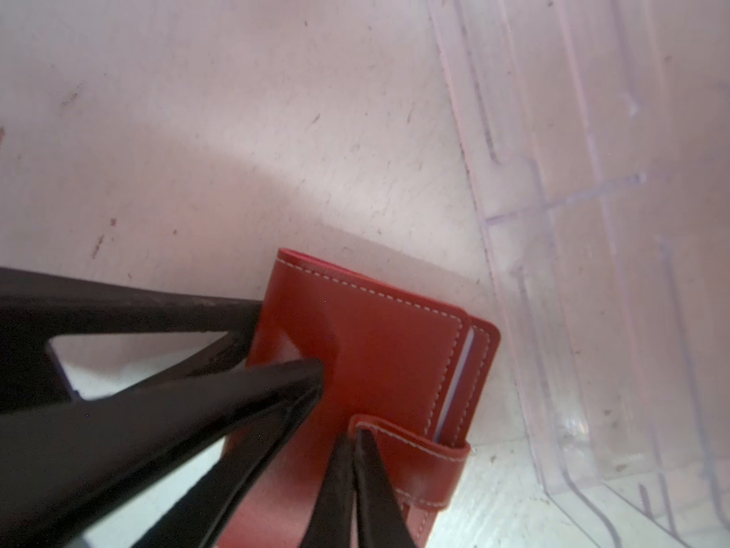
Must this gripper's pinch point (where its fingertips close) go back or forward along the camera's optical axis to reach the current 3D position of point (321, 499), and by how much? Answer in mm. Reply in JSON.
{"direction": "back", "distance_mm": 28}

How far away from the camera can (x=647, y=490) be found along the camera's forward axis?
0.385 feet

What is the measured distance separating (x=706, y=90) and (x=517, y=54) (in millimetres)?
63

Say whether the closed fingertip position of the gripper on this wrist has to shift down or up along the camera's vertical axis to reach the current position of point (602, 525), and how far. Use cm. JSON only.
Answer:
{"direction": "down", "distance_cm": 3.8}

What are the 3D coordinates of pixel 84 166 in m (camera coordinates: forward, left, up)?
(0.115, 0.110, 0.039)

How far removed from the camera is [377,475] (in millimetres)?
73

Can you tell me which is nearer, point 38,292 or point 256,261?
point 38,292

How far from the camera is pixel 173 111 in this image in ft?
0.369

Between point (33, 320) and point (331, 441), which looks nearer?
point (33, 320)

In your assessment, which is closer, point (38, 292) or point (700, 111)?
point (38, 292)

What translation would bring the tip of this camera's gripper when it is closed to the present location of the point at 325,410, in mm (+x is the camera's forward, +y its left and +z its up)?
(5, 7, 9)

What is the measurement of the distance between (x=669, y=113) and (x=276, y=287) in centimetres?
14.3

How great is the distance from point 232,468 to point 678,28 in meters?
0.187

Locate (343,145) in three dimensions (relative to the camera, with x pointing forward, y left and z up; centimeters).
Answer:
(11.2, 0.8, 4.4)

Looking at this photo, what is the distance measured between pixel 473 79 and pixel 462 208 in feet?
0.137

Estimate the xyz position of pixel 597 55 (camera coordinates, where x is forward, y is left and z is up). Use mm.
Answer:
(108, -79, 70)

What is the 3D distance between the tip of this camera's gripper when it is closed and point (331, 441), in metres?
0.008

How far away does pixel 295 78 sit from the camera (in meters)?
0.111

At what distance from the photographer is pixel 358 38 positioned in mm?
109

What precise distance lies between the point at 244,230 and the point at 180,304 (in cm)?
3.7

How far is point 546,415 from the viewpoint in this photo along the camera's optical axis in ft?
0.382

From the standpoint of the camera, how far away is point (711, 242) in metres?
0.111

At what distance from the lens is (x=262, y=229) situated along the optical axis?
0.114 m

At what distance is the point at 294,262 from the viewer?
0.099m
